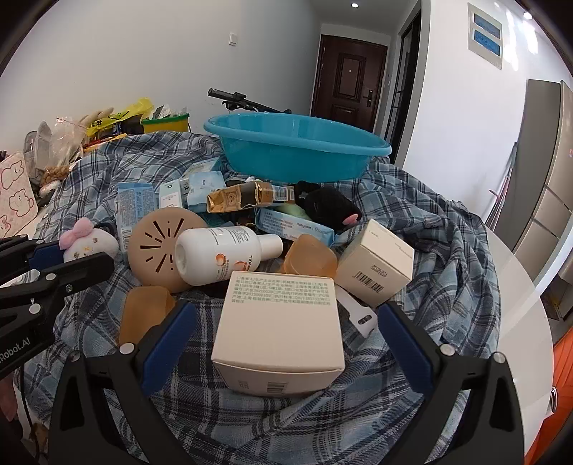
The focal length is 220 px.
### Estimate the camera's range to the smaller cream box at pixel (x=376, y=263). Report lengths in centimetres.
15.3 centimetres

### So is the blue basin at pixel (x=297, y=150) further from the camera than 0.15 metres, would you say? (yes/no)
yes

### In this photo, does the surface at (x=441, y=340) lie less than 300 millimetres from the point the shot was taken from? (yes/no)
yes

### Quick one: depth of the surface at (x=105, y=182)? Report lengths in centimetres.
31.6 centimetres

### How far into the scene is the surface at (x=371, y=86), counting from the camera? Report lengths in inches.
118.9 inches

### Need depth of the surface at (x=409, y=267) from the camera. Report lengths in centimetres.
15.4 centimetres

